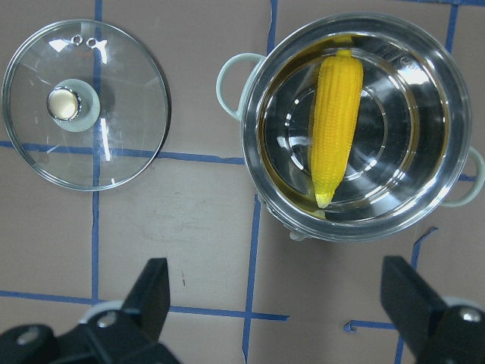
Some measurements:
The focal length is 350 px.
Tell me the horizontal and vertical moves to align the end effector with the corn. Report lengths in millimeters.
Right by 84 mm / up by 54 mm

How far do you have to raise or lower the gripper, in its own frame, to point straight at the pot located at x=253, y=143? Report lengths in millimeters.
Up by 32 mm

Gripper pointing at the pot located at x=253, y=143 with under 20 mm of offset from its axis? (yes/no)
No

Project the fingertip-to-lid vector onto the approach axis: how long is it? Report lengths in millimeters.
317 mm

